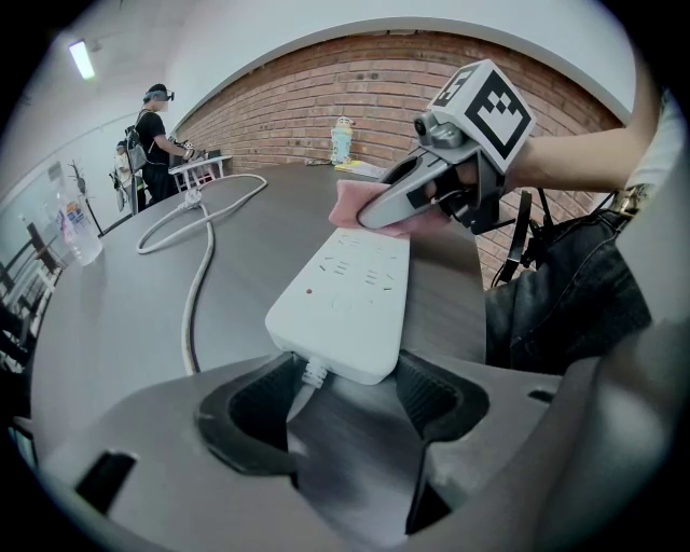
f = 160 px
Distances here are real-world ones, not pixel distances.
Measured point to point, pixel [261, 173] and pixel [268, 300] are 0.60 m apart.
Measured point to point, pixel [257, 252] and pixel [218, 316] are 0.09 m apart.
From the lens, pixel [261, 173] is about 0.52 m away.
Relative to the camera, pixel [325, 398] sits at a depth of 0.09 m.
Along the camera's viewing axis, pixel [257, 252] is 0.18 m out.
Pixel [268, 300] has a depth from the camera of 0.14 m.
